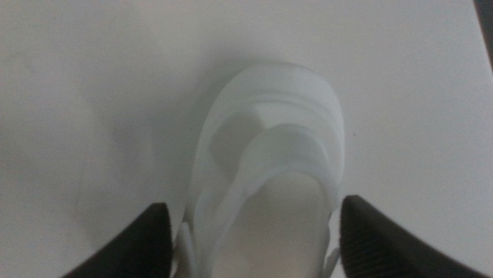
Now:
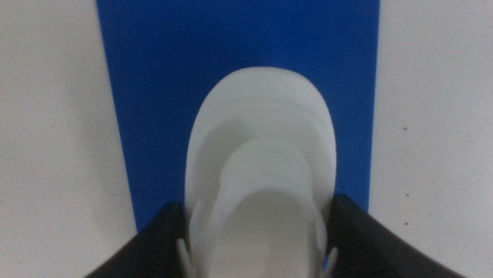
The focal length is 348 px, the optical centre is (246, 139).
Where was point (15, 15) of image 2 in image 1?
out of view
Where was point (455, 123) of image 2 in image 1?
[58, 266]
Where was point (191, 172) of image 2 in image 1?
moved
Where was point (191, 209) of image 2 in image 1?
moved
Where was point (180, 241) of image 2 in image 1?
on the gripper
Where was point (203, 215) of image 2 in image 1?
moved
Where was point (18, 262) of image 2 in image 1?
out of view
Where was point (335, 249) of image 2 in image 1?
on the gripper
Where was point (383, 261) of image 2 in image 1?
on the gripper
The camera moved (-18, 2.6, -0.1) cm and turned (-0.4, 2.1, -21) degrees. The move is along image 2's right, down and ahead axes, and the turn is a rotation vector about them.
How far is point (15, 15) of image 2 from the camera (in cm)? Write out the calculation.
In image 1: out of view, so can't triangulate
Depth by eye ≈ 14.6 cm
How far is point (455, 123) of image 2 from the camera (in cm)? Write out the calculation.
In image 1: (58, 266)
Lens distortion: small
With the camera's turn undone = (58, 266) rotated by (0.4, -2.1, 21) degrees = (8, 187)
Shift in x = 8 - 455 = -447 px
Pixels from centre = 8 - 246 = -238 px
Depth = (focal length · move right - pixels from centre · move ahead) / shift = (348 · (-18) - (-238) · (-0.1)) / (-447) = (-6264 - 23.8) / (-447) = -6287.8 / (-447) = 14.1 cm
